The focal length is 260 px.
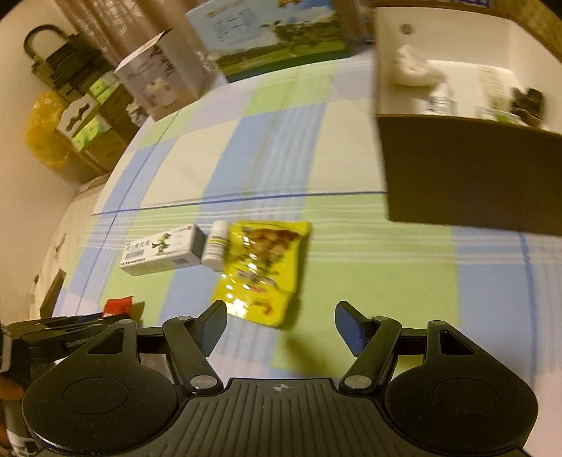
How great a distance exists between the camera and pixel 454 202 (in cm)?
17.1

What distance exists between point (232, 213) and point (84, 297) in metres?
0.306

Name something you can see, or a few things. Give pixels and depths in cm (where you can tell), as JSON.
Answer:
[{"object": "medicine box", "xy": [161, 251], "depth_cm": 28.3}, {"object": "yellow bag", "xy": [45, 130]}, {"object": "bottle", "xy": [216, 246], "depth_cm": 25.6}, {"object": "red packet", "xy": [117, 306], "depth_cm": 26.0}, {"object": "brown cardboard box", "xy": [467, 175], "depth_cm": 14.2}, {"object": "yellow pouch", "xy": [263, 267], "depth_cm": 23.6}]

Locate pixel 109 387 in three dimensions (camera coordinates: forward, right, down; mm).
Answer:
(47, -42, 35)

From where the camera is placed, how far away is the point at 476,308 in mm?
160

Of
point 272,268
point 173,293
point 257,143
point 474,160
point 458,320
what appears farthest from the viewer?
point 257,143

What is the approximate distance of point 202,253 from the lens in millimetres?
286

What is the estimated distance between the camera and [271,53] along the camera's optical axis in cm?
42.1

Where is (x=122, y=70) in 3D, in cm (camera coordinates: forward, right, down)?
(41.4, -35.1, -38.6)

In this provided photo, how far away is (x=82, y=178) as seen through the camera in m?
1.339

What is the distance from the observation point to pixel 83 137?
0.929 m

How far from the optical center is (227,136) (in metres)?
0.392

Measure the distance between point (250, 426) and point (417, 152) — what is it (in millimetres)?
166

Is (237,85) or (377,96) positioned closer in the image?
(377,96)

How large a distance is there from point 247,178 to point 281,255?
5.32 inches

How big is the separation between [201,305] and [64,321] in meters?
0.169

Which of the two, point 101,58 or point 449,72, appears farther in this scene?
point 101,58

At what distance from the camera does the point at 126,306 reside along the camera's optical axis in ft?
0.864
